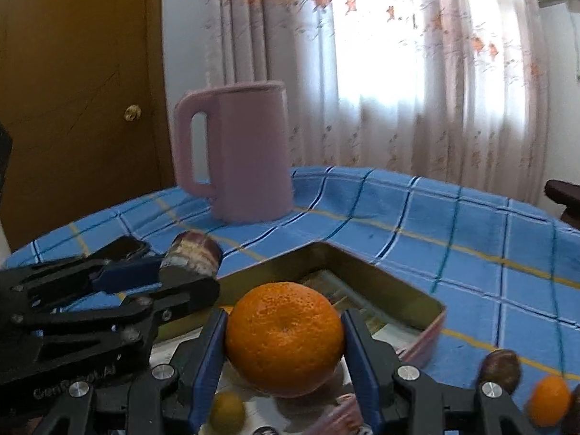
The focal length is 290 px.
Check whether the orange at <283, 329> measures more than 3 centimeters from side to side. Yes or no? yes
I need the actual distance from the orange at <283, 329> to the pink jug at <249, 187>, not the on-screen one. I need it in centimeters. 35.6 centimeters
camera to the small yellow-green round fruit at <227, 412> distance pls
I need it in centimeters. 14.8 centimeters
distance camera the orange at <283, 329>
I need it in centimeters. 9.8 centimeters
